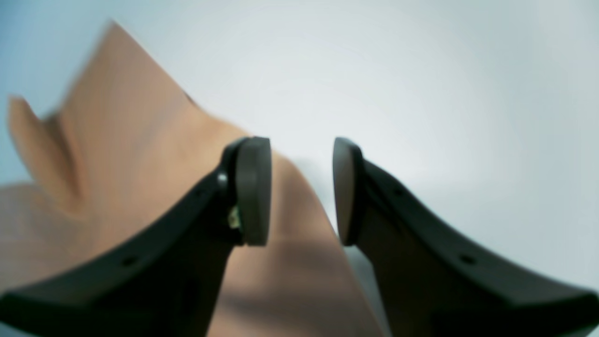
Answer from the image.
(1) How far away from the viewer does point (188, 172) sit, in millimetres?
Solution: The camera is 203 mm from point (188, 172).
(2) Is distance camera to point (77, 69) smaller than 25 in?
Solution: Yes
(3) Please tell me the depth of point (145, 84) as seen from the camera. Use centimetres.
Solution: That's 22.9 cm.
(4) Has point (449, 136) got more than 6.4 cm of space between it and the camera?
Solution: Yes
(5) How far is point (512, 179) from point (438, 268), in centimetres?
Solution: Looks like 12.7 cm.
